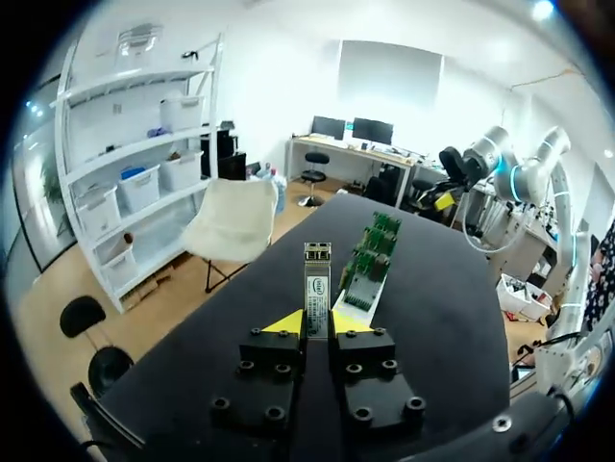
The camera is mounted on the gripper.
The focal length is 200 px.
> What's the length of the vector from pixel (214, 333) to pixel (435, 348)? Report lengths in m. Roughly is fine. Leave out the unit.
0.4
> Please tell me the depth of pixel (413, 84) as seen from the camera. Report lengths in m. Roughly is fine. Leave out the unit.
2.1
> How far is pixel (261, 152) from me, looking through this camera? Report lengths in m. Roughly is fine. Leave out the unit.
2.5
> Which object lies further away from the lens, pixel (435, 348) or pixel (235, 137)?
pixel (235, 137)
> Find the depth of pixel (214, 333). Report lengths in m. Roughly is fine. Leave out the unit.
0.3
> what's the real distance pixel (413, 84) to pixel (435, 125)
Report lengths in m. Roughly is fine. Leave out the unit.
0.7
